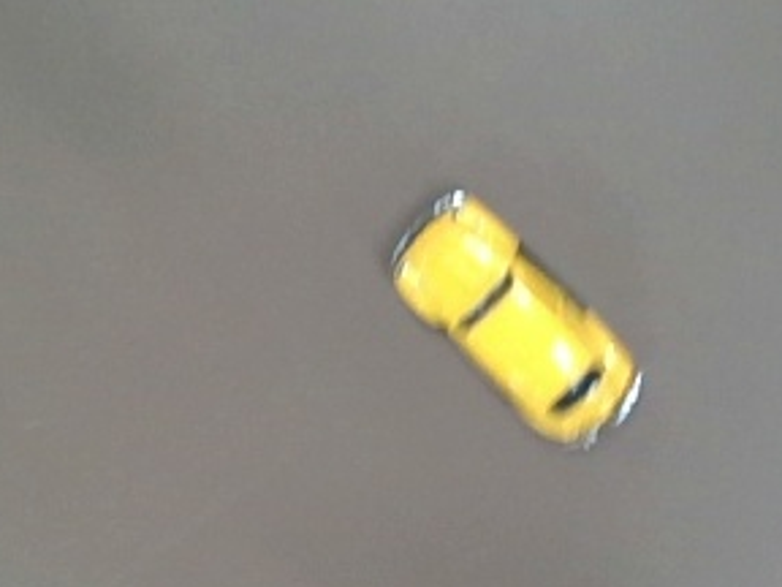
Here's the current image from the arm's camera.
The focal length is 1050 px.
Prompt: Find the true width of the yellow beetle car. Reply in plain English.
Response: For the yellow beetle car, the width is 4.4 centimeters.

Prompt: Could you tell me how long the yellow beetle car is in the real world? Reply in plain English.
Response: The longest side of the yellow beetle car is approximately 11.3 centimeters.

